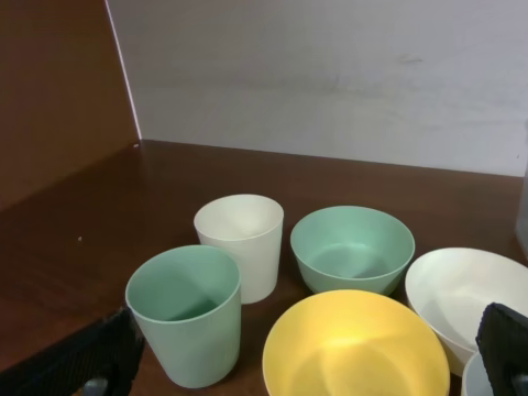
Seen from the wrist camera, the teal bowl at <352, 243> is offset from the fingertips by 1.7 inches to the right.
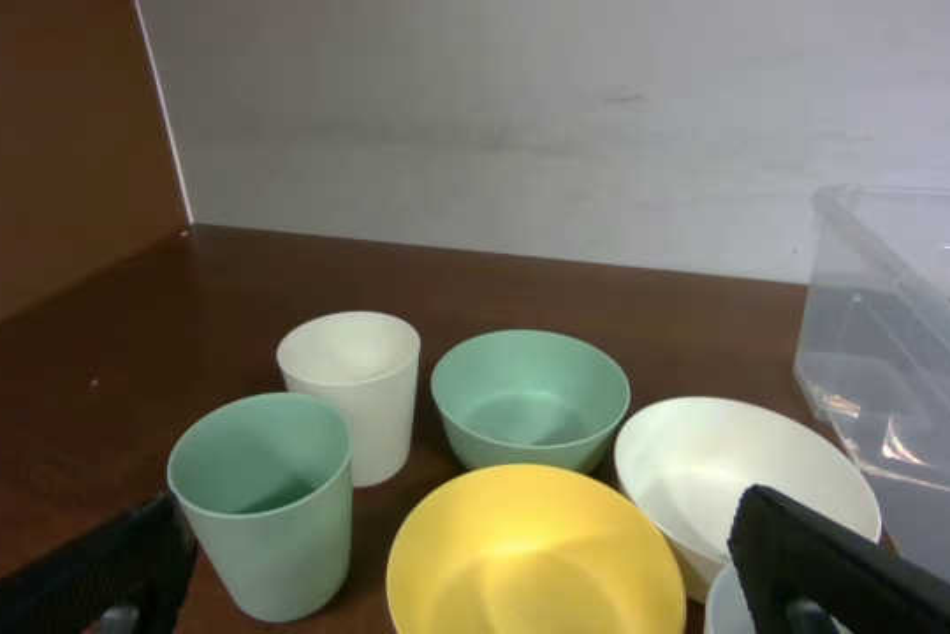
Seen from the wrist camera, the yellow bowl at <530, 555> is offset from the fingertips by 1.2 inches to the right.
